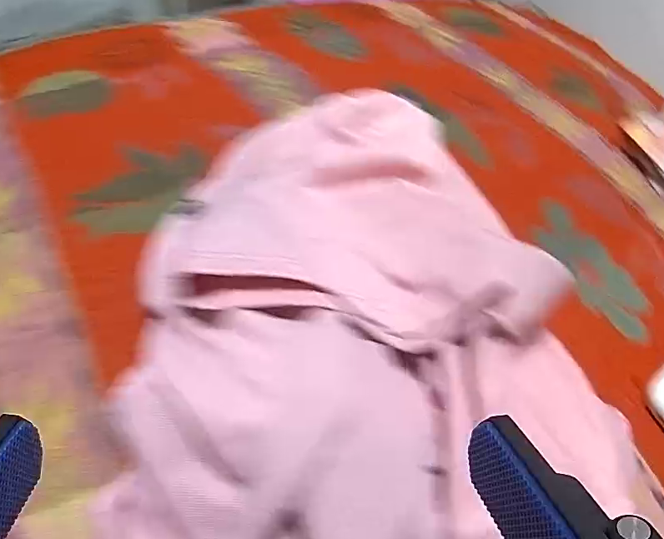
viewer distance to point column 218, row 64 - 42.2 cm.
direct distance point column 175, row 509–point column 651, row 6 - 135.9 cm.
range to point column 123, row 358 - 23.5 cm.
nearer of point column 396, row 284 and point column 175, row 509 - Point column 175, row 509.
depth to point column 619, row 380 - 27.0 cm.
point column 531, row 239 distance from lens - 33.9 cm.
